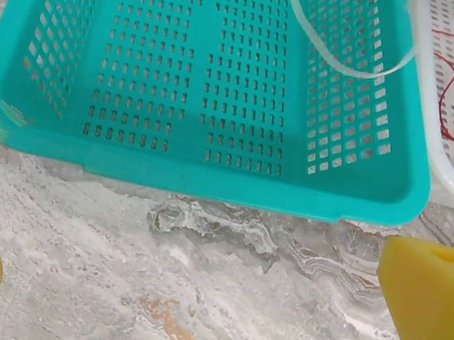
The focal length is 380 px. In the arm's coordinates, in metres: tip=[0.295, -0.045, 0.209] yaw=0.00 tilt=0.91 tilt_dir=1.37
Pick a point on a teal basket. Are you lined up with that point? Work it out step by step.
Teal basket: at (152, 60)
Where the gripper would land, going straight down: (120, 280)
Gap right in the image ≈ 0.013 m
Gap up in the image ≈ 0.175 m
Image right, in the arm's axes = (cos(yaw), sin(yaw)) = (cos(0.00), sin(0.00)) = (1.000, 0.000)
Image up, in the arm's axes = (-sin(yaw), cos(yaw)) = (0.000, 1.000)
Move = gap right × image right + gap up × image up = 0.013 × (1.000, 0.000) + 0.175 × (0.000, 1.000) = (0.013, 0.175) m
Target = tip + move = (0.295, -0.045) + (0.013, 0.175) = (0.308, 0.130) m
Length of the move = √(0.013² + 0.175²) = 0.175 m
Lined up (within 0.02 m)? 0.175 ≥ 0.02, so no
